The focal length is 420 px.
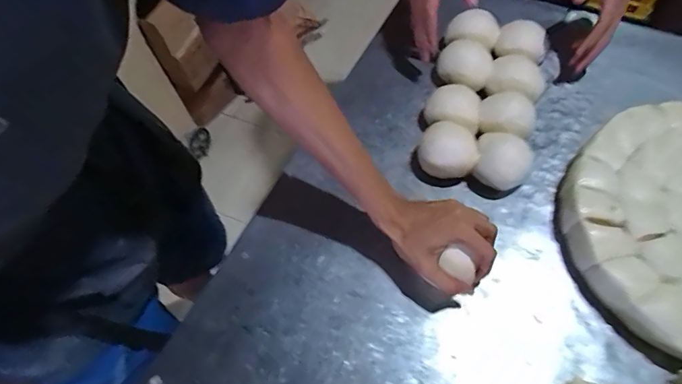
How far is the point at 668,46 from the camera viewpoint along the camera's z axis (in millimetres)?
615

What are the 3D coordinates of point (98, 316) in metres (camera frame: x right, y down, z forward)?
(-0.280, 0.146, 0.516)

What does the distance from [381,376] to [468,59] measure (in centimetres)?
44.2

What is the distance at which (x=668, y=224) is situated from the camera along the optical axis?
0.431 metres

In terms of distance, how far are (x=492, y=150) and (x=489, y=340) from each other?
23.2 cm

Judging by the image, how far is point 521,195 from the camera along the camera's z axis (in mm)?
524

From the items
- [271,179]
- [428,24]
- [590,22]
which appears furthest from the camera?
[271,179]

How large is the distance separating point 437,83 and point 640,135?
282mm

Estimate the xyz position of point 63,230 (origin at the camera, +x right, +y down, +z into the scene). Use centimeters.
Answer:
(-26.4, 3.8, 43.1)

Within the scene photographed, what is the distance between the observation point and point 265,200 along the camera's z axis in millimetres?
1575

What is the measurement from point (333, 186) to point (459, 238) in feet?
0.608

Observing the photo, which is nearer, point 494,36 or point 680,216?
point 680,216

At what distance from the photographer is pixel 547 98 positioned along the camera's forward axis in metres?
0.603

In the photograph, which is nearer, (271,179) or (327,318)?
(327,318)

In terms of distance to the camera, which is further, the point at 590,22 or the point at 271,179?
the point at 271,179

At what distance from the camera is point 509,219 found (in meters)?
0.509

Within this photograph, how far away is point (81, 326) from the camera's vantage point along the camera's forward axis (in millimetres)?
484

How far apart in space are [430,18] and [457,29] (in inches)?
3.65

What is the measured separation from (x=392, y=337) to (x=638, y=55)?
58.0cm

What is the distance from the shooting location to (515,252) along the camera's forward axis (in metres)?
0.488

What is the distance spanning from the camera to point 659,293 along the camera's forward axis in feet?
1.332

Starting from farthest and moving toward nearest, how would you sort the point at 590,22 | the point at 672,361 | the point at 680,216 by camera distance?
the point at 590,22
the point at 680,216
the point at 672,361

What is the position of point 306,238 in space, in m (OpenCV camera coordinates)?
(-0.041, 0.058, 0.520)
